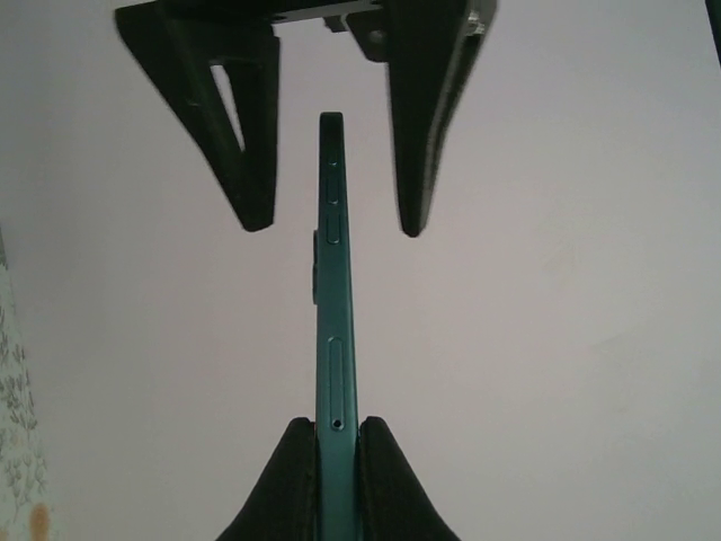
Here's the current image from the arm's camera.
> Identify whichever of the point at 18,329 and the point at 606,33 lies farther from the camera.
the point at 606,33
> What's the camera's distance to the point at 542,508? No need to be exact. Don't use digits.
sixty-one centimetres
> Please report the distance between the lens and the point at 16,223. No need to be exact. Don't use digits.
fifty-four centimetres
> How far off is the point at 699,33 from whoever took this picture? No need to be exact. Don't use digits.
sixty-seven centimetres
